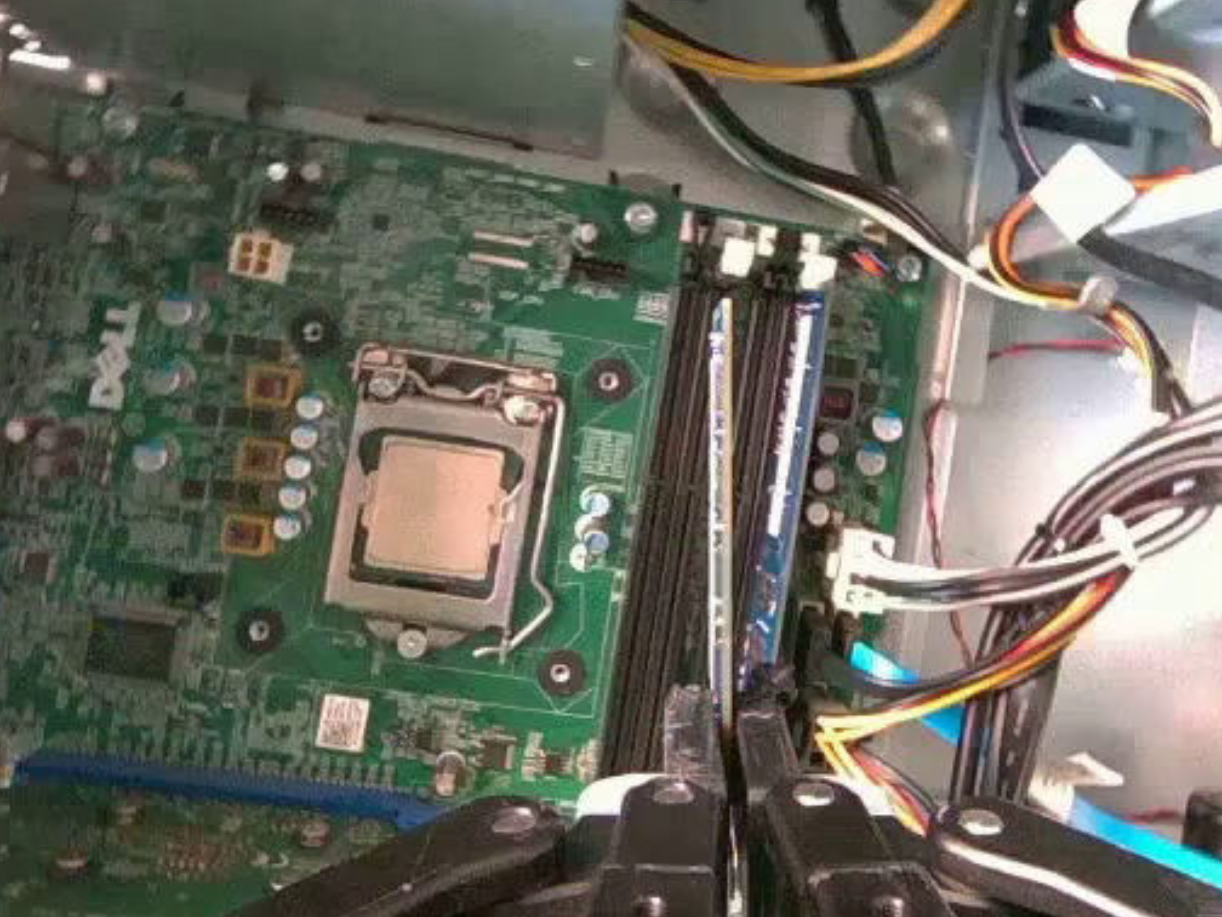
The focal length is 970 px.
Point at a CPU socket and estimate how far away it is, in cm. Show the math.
Pixel: (457, 437)
Opposite edges: (425, 628), (464, 356)
Span in pixels = sqrt((464 - 425)**2 + (628 - 356)**2) = 275 px
Actual span ~ 6.9 cm
Distance from the camera = focal length * actual span / span in pixels = 970 * 6.9 / 275 = 24.3 cm
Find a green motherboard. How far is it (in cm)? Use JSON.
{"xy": [219, 357], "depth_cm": 24.1}
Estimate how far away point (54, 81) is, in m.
0.239
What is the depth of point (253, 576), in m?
0.239
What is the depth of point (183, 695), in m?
0.236
